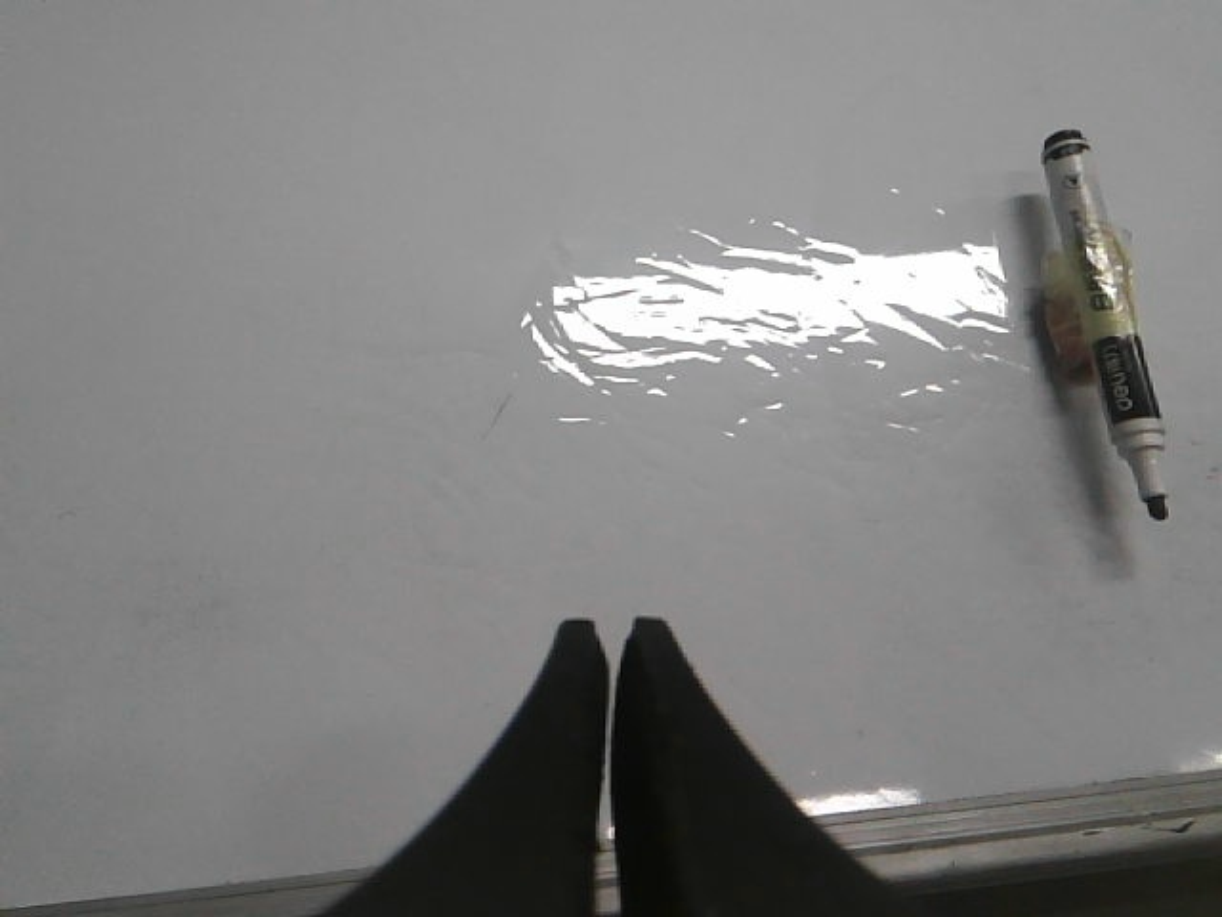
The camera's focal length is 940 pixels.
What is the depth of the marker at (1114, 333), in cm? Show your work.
True size ≈ 12.4 cm
Edge pixels: (1065, 131), (1160, 519)
Size in pixels = sqrt((1160 - 1065)^2 + (519 - 131)^2) = 399 px
Distance from the camera = focal length * true size / size in pixels = 940 * 12.4 / 399 = 29.2 cm
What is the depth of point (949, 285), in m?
0.333
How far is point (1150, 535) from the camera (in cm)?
30.2
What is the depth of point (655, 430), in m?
0.308
